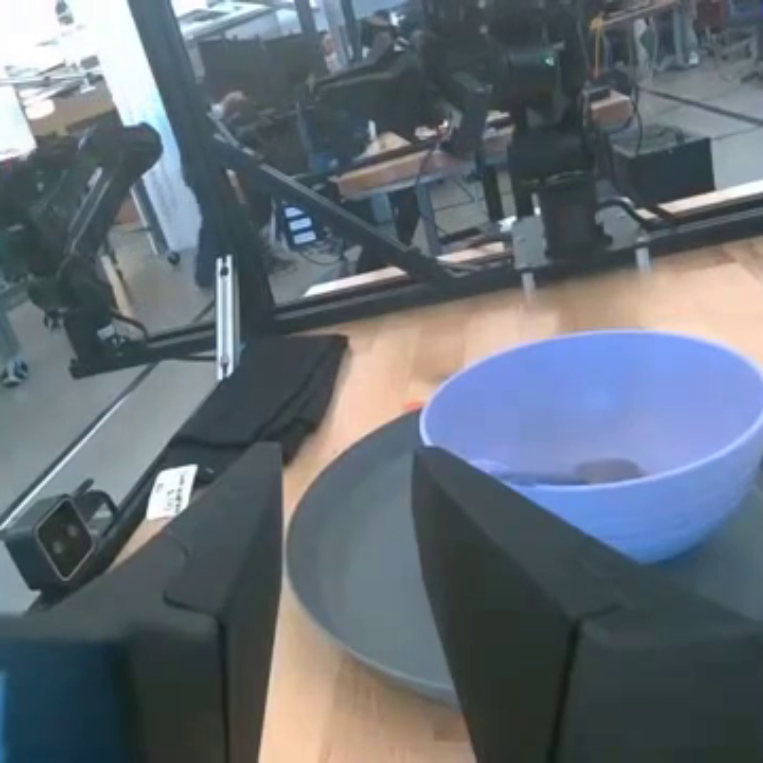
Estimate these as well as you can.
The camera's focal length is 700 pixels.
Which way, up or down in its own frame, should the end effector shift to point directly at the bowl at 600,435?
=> down
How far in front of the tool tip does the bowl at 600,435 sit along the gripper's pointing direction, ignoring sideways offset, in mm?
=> 252 millimeters
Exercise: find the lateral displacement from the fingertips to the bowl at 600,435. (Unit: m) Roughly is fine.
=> 0.16 meters right
